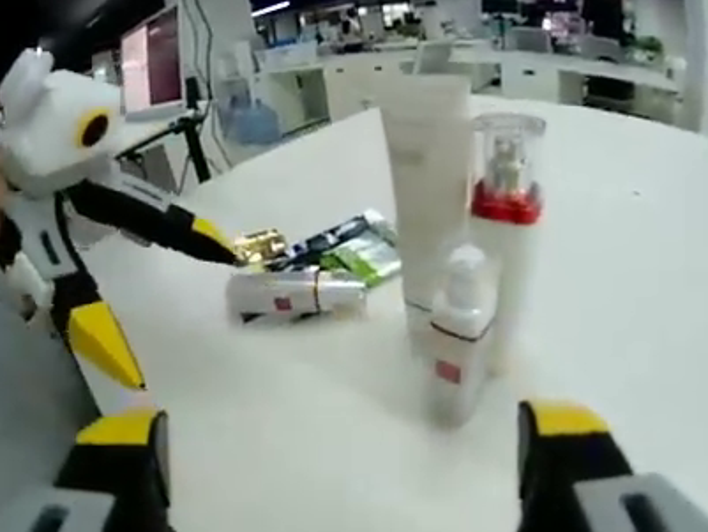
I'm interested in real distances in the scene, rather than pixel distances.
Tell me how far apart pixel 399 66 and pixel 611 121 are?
2.00 metres

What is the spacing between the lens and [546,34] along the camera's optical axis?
289.7 cm

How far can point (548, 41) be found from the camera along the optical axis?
2.91 m

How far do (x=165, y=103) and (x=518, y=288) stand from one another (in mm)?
775

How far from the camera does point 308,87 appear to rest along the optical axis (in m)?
3.64

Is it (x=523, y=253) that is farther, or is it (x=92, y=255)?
(x=92, y=255)

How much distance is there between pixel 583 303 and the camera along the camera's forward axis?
27.4 cm

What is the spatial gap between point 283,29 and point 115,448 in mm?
5699

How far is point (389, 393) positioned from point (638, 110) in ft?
10.98

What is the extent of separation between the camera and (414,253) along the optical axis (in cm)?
24.0

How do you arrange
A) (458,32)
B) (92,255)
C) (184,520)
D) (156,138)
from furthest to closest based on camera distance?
(458,32)
(156,138)
(92,255)
(184,520)

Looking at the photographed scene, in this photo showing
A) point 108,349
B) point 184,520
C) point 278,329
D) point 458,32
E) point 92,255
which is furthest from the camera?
point 458,32

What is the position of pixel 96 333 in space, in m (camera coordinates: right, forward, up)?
(-0.122, 0.143, -0.034)

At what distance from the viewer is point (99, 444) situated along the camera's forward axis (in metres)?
0.07

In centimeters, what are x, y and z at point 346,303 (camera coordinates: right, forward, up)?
(-0.6, 30.5, -3.1)

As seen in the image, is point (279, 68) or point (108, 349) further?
point (279, 68)

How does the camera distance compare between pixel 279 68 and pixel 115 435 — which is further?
pixel 279 68

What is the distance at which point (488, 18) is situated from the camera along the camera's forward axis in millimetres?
3891

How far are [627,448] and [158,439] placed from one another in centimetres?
24.7

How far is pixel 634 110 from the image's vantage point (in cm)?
222.0

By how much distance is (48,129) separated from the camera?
0.14 meters

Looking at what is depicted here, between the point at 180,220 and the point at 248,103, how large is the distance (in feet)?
12.85

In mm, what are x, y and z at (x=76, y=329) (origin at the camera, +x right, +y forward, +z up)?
(-132, 140, -33)
